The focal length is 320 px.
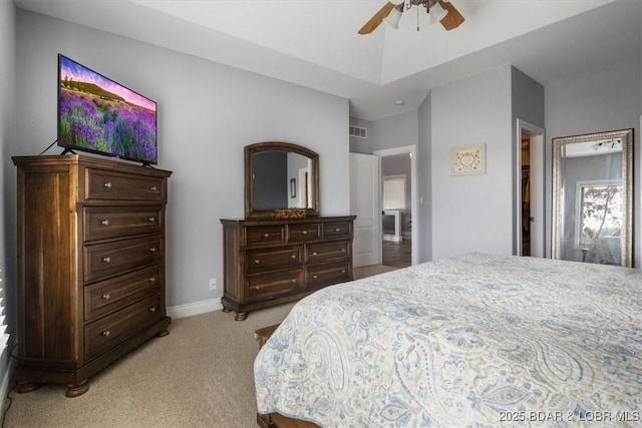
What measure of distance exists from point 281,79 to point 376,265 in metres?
3.43

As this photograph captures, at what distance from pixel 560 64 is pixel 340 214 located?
307cm

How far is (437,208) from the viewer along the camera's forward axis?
13.9 feet

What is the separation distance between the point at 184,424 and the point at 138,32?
3.04 meters

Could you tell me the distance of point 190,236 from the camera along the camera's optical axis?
10.5 ft

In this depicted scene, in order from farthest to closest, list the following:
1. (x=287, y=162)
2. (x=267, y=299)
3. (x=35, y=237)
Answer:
1. (x=287, y=162)
2. (x=267, y=299)
3. (x=35, y=237)

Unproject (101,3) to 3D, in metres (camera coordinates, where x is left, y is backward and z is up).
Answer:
(1.65, -2.37, 1.58)

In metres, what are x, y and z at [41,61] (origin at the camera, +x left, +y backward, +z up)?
(2.18, -2.46, 1.19)

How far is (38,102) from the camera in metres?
2.44

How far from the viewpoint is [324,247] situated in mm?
3660

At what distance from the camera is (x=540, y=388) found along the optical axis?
27.7 inches

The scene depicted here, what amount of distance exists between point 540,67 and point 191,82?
3.84 meters

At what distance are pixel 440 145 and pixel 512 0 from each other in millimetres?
1707

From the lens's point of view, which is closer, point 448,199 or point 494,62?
point 494,62

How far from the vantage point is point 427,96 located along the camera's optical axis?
14.7ft

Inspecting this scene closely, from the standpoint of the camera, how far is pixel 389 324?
3.40 feet

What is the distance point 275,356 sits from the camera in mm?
1317

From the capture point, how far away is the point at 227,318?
3096 mm

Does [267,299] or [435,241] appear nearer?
[267,299]

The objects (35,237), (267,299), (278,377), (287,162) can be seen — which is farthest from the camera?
(287,162)

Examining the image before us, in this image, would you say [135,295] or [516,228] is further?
[516,228]

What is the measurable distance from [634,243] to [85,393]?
5.28 m

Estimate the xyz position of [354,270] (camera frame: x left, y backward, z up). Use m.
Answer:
(-0.55, -5.14, -0.92)
